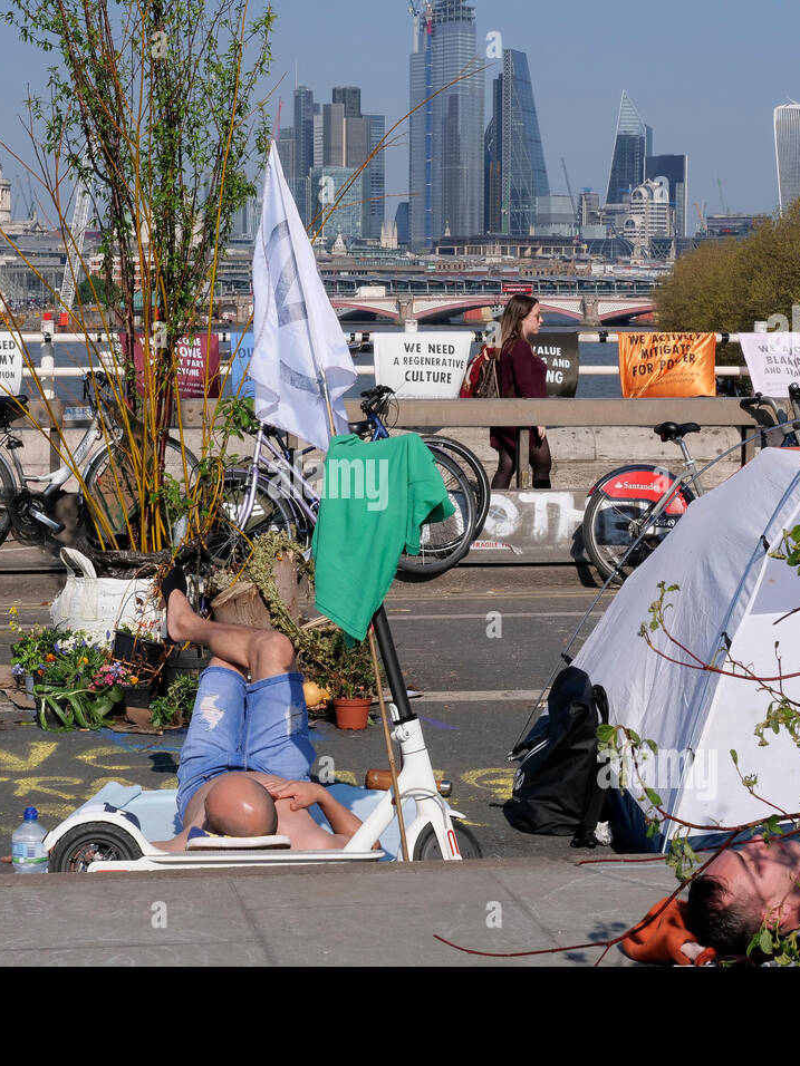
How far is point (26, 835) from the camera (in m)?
6.137
